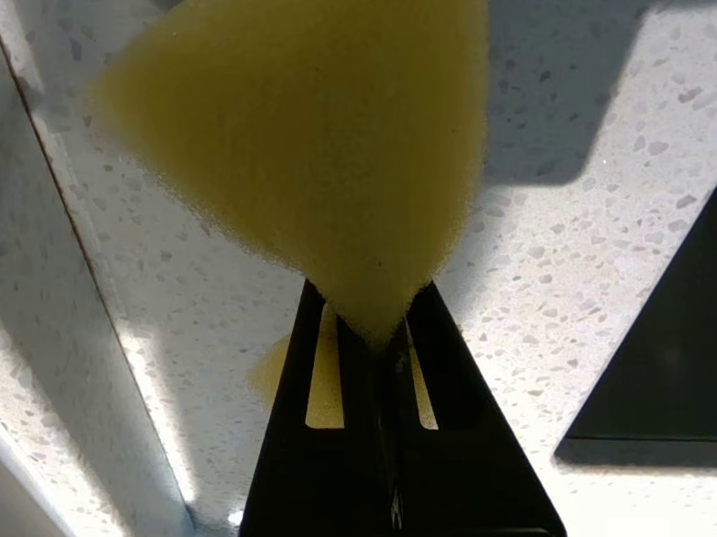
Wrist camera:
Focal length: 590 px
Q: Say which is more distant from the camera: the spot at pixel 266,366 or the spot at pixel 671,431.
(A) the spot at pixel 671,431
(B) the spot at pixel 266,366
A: A
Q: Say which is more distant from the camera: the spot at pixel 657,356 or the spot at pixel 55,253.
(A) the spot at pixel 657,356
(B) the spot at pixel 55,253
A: A
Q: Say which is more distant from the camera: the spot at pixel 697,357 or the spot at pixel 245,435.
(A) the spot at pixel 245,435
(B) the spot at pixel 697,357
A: B
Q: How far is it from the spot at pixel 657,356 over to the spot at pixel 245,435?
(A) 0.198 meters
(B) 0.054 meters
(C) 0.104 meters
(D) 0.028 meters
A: A
